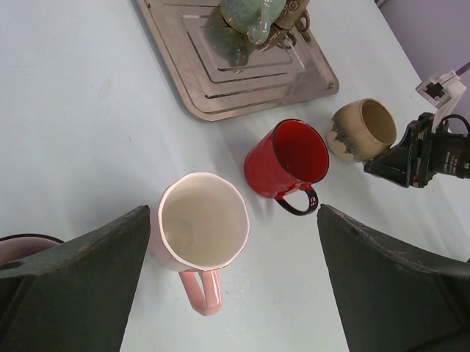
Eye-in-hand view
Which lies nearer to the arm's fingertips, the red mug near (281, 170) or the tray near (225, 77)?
the red mug

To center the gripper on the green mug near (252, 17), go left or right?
right

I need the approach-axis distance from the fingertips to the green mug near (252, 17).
421 mm

